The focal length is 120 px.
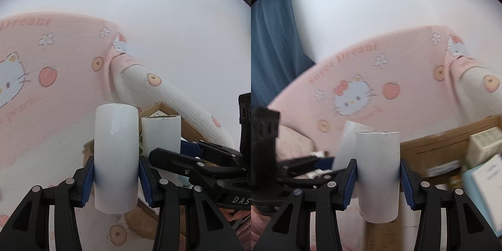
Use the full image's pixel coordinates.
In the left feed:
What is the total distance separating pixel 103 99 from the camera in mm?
504

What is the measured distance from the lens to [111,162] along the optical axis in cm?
9.7

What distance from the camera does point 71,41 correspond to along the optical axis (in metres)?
0.315

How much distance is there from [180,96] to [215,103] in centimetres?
19.4

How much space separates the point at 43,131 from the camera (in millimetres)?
334

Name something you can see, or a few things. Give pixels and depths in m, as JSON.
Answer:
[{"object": "matching white bolster pillow", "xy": [179, 100], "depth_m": 0.362}, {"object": "upright white tube", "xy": [116, 154], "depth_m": 0.099}, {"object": "pink bedspread", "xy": [30, 81], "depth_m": 0.259}]

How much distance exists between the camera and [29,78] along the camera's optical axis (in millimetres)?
253

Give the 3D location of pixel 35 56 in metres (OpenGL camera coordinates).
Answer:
(-0.271, 0.219, -0.240)

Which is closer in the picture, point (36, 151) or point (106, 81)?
point (36, 151)

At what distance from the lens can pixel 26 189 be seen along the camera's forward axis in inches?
8.35

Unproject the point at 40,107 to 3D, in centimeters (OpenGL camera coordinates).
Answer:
(-27.8, 6.1, -31.4)

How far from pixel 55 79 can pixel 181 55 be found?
492 mm

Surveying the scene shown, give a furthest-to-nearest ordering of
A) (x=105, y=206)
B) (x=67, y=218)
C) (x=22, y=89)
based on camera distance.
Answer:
(x=22, y=89) > (x=105, y=206) > (x=67, y=218)

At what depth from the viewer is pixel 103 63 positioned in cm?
43.9

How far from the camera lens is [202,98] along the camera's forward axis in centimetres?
40.7

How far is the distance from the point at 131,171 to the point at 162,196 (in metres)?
0.040

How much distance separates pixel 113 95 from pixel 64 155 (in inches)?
11.87

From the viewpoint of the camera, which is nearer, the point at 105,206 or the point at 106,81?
the point at 105,206
